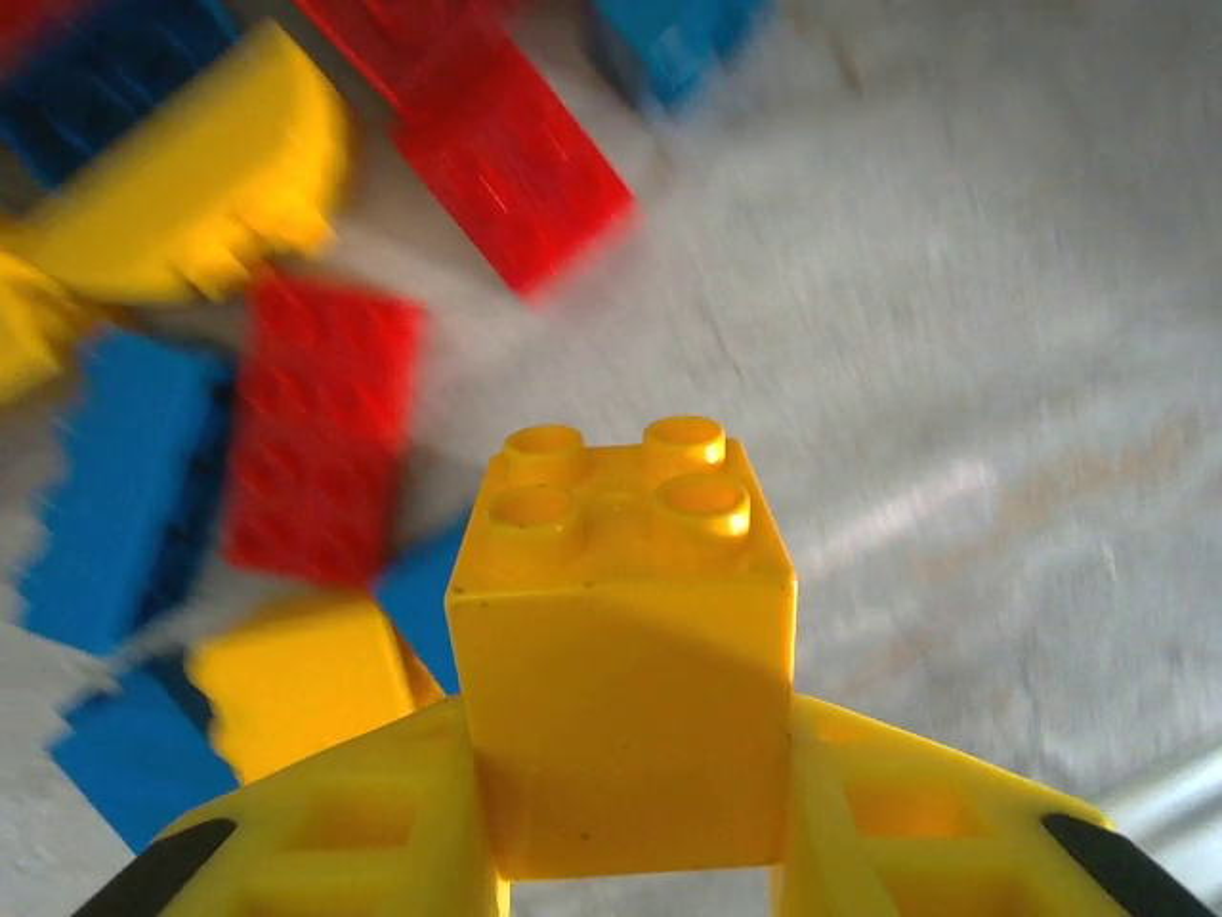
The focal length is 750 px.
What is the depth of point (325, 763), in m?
0.072
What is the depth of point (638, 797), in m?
0.078
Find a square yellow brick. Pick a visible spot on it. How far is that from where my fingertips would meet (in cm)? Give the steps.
Where the fingertips would meet: at (630, 741), depth ≈ 9.3 cm
Square yellow brick: at (621, 597), depth ≈ 7.0 cm
Ahead = object depth - fingertip depth = 7.0 - 9.3 = -2.3 cm
Right of the fingertips ≈ -0.1 cm
Down from the fingertips ≈ -2.2 cm
Distance = sqrt(ahead^2 + right^2 + down^2) = sqrt((-2.3)^2 + (-0.1)^2 + (-2.2)^2) = 3.2 cm
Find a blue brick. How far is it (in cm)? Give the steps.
Location: (128, 516)
Edge pixels: (89, 649), (174, 348)
Span in pixels = sqrt((174 - 89)^2 + (649 - 348)^2) = 313 px
Actual span ≈ 6.3 cm
Depth = focal length * actual span / span in pixels = 750 * 6.3 / 313 = 15.1 cm
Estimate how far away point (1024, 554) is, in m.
0.187
